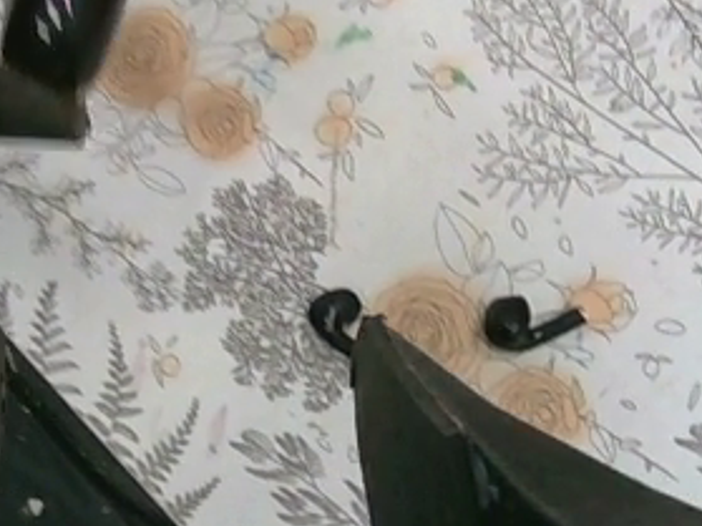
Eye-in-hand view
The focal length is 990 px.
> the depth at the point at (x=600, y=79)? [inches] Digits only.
13.3
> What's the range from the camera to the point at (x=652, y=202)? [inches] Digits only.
13.1
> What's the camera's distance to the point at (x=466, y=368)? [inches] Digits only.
13.3
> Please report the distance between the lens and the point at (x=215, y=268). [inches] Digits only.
13.9
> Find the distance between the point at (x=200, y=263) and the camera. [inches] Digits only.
14.0
